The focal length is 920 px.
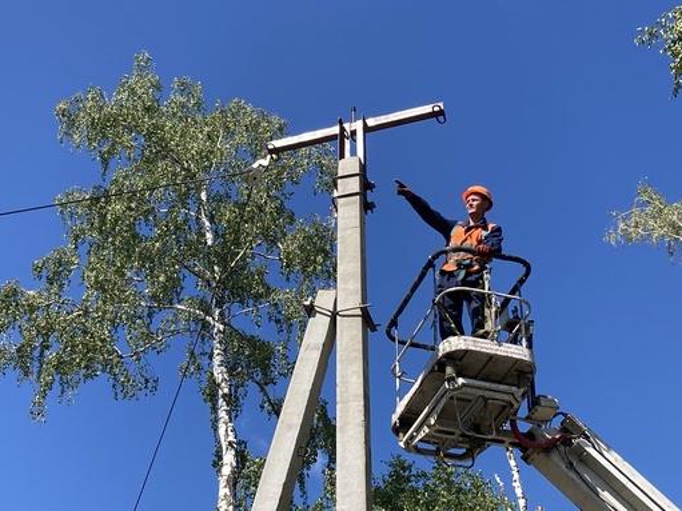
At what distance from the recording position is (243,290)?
16.8 metres

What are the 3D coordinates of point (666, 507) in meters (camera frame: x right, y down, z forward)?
(2.38, 1.84, 6.78)

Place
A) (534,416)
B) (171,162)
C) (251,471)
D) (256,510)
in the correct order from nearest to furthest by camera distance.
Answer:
(256,510), (534,416), (251,471), (171,162)

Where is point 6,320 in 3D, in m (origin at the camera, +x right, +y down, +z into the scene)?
(-6.25, 1.22, 17.06)

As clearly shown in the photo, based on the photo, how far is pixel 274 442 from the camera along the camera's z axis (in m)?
5.55

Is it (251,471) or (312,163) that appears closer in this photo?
(251,471)

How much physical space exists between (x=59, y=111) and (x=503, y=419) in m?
15.6

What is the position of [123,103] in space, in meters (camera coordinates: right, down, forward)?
(-4.44, -3.10, 18.71)

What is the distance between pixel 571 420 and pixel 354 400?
2.33 meters

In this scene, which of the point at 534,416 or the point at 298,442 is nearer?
the point at 298,442

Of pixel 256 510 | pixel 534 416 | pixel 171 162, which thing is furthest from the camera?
pixel 171 162

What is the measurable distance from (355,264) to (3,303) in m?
12.8

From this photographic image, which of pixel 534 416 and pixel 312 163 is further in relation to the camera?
pixel 312 163

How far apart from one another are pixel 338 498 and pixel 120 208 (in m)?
12.5

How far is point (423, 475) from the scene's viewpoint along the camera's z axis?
17.3 metres

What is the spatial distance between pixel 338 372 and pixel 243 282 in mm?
11157

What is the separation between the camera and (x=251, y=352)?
16627 millimetres

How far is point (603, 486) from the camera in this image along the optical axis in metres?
6.95

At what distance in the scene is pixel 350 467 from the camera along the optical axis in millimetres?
5217

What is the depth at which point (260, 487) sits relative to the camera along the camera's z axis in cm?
532

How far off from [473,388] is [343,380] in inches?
40.0

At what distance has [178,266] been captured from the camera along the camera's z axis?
654 inches

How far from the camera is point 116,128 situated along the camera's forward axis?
18.2m
